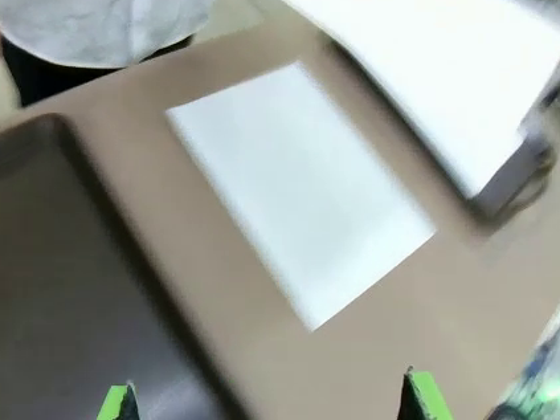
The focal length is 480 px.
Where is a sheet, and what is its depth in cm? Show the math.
Location: (328, 220)
Opposite edges: (234, 86), (374, 283)
Size in pixels = √((374 - 234)² + (283 - 86)²) = 242 px
Real size ≈ 29.5 cm
Depth = focal length × real size / size in pixels = 480 × 29.5 / 242 = 58.5 cm
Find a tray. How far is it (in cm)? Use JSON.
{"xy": [4, 297], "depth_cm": 40.3}
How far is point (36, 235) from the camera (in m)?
0.436
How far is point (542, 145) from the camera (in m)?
0.716
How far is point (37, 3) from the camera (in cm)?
54.5
